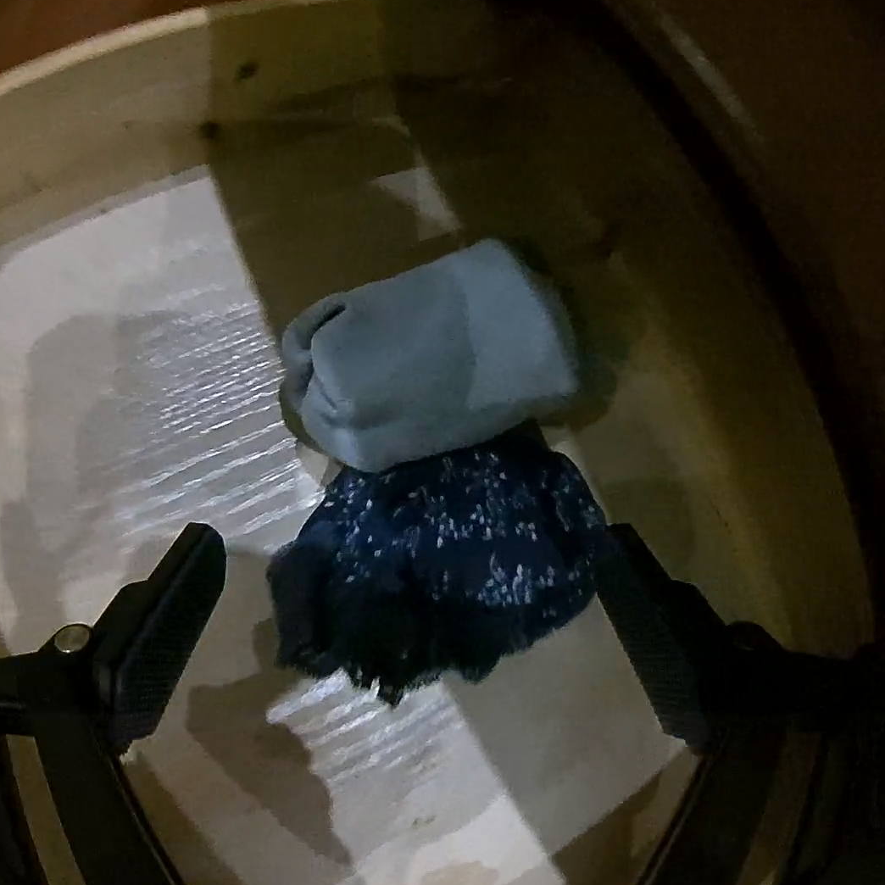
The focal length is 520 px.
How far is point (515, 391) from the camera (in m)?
0.150
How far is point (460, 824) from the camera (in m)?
0.141
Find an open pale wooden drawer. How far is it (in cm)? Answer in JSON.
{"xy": [15, 151], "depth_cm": 11.5}
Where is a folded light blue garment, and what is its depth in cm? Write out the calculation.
Location: (431, 354)
Endpoints: (398, 274), (461, 448)
Size in the image = √((461 − 398)² + (448 − 274)²) = 185 px
Physical size ≈ 5.2 cm
Depth = focal length × physical size ÷ size in the image = 520 × 5.2 ÷ 185 = 14.6 cm
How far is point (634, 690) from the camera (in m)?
0.172
